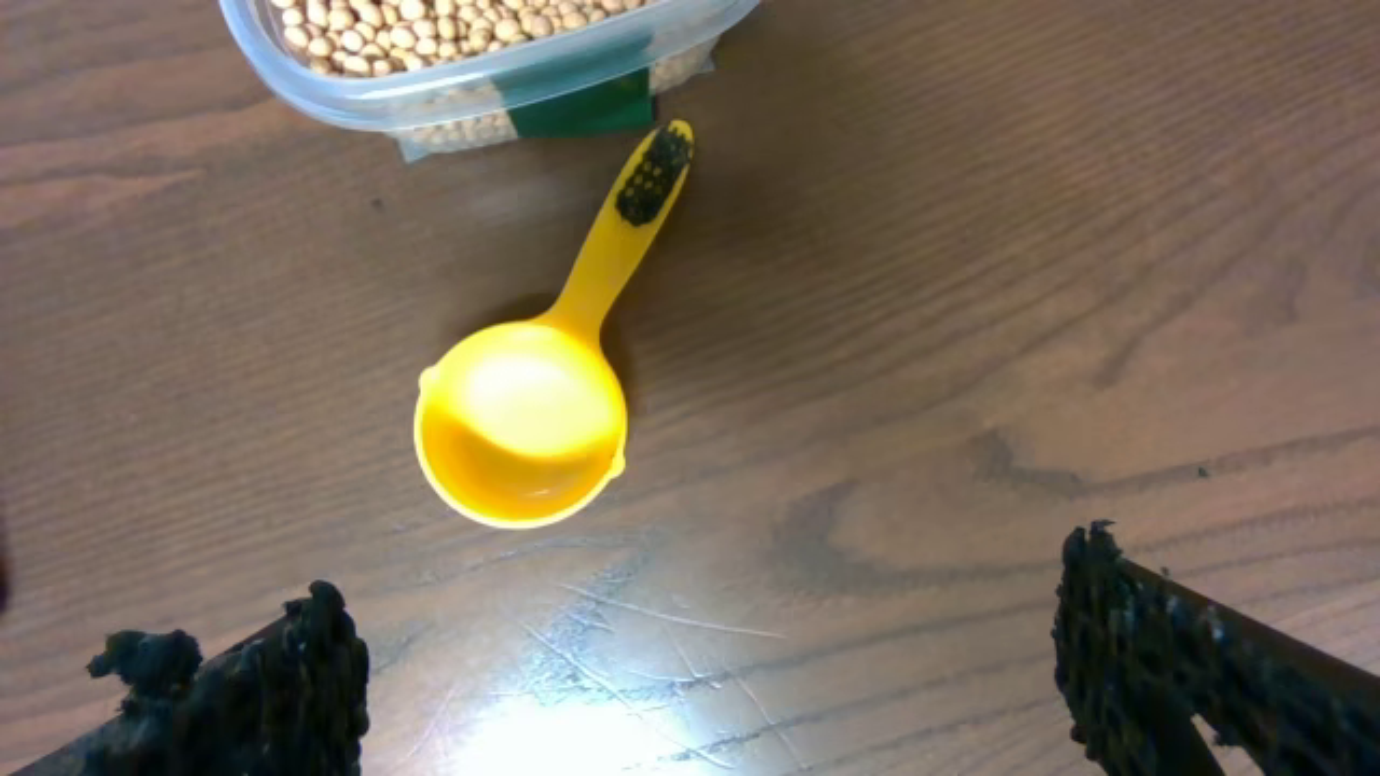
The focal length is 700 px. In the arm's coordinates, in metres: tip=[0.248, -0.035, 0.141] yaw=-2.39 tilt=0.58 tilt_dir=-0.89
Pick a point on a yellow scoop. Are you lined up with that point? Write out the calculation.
Yellow scoop: at (520, 430)
Where the gripper would land: (664, 548)
Offset right in the picture: about -0.047 m
Offset up in the picture: about 0.039 m
Picture right, in the arm's axes = (cos(yaw), sin(yaw)) = (cos(-2.39), sin(-2.39)) = (-0.731, -0.683)
Picture up, in the arm's axes = (-sin(yaw), cos(yaw)) = (0.683, -0.731)
Move = offset right * picture right + offset up * picture up = -0.047 * (-0.731, -0.683) + 0.039 * (0.683, -0.731) = (0.061, 0.004) m
Goal = tip + move = (0.248, -0.035) + (0.061, 0.004) = (0.309, -0.031) m
Length of the move = sqrt(0.061^2 + 0.004^2) = 0.061 m
Lined up (within 0.02 m)? 0.061 >= 0.02, so no
